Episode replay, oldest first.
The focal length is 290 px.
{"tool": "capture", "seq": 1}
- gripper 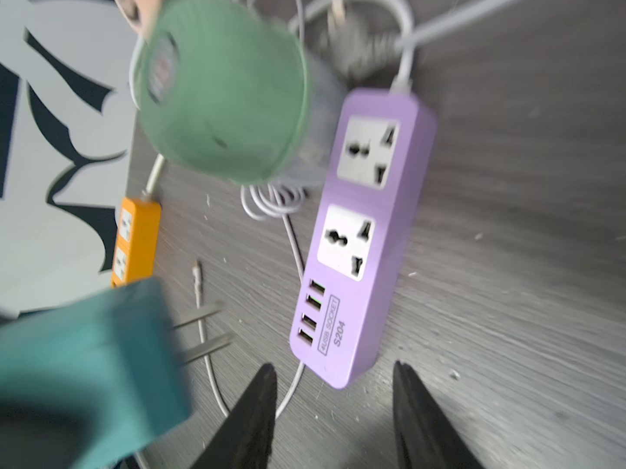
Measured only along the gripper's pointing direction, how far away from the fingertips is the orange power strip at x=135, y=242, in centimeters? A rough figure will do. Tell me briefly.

Approx. 25 cm.

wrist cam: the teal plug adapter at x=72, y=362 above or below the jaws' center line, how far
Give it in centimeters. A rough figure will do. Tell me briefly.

I'd say 2 cm up.

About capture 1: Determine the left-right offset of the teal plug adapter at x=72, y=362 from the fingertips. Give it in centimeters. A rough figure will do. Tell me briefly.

Probably 7 cm to the left.

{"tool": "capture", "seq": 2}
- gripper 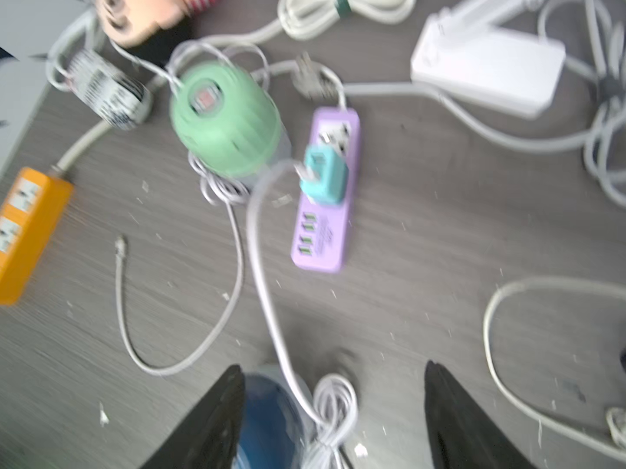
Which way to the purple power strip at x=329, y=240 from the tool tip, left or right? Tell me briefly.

Left!

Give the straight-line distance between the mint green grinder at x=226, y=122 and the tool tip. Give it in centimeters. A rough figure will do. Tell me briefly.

That's about 21 cm.

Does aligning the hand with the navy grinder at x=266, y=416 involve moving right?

No.

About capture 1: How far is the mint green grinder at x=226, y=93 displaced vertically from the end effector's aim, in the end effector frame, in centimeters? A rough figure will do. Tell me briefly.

That's 7 cm up, gripper frame.

